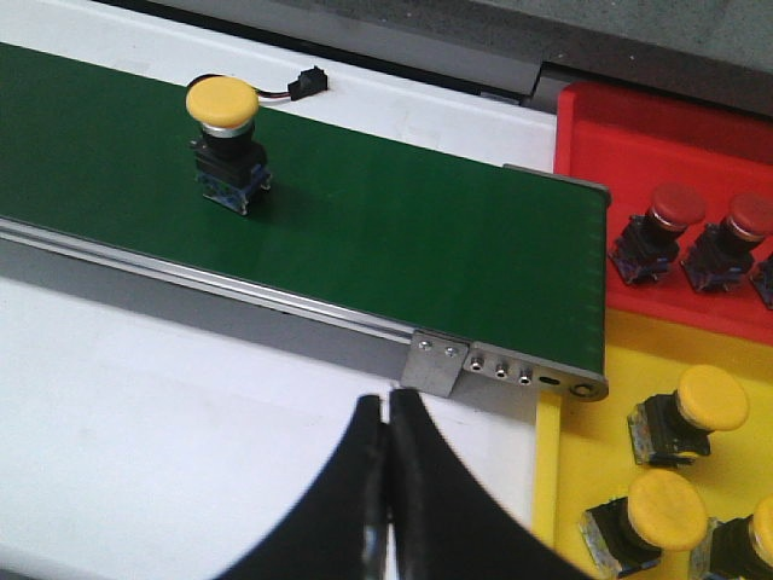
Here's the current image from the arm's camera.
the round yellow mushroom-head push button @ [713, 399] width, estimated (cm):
4
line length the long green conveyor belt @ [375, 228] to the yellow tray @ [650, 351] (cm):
22
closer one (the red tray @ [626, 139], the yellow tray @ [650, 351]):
yellow tray
